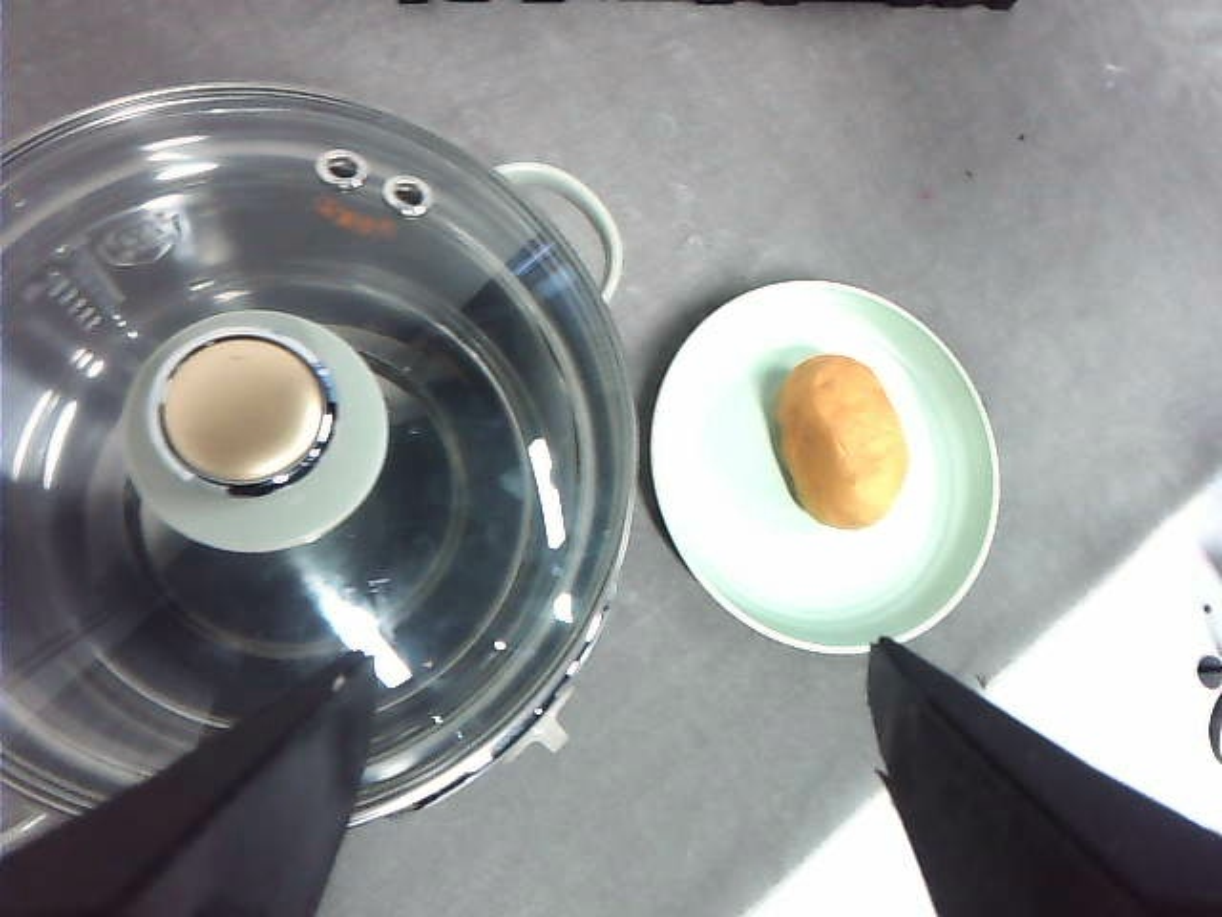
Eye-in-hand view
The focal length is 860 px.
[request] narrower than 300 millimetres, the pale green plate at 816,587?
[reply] Yes.
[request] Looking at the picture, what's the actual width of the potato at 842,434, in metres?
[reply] It's about 0.063 metres across.
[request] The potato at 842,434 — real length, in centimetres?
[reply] 9.2 centimetres end to end.
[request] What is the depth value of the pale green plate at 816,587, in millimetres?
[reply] About 472 millimetres.
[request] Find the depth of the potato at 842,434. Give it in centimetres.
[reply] Maybe 44.0 centimetres.
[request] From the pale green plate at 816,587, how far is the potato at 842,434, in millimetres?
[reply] Looks like 89 millimetres.
